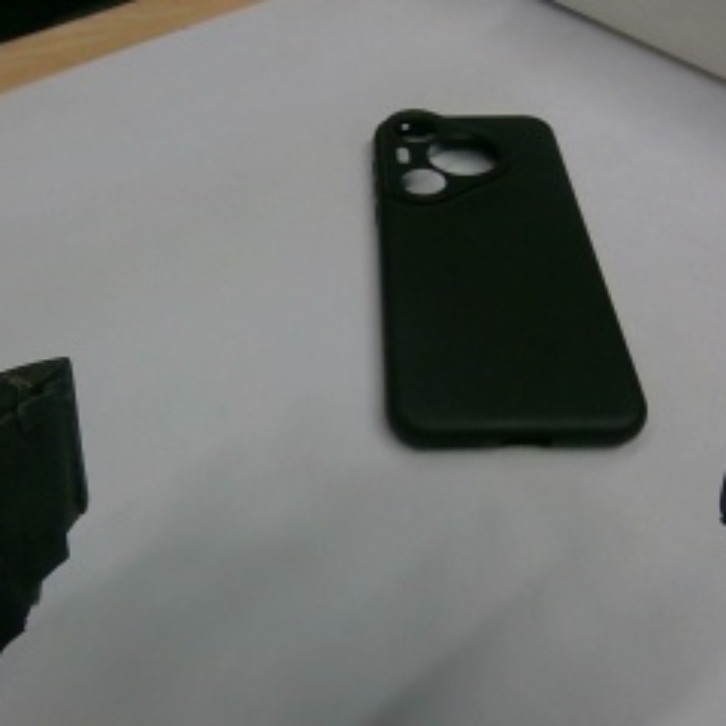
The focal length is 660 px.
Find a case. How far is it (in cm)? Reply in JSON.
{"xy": [494, 285], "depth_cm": 22.3}
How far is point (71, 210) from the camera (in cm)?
26.8
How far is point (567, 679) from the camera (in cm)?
15.6
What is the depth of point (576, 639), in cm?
16.2
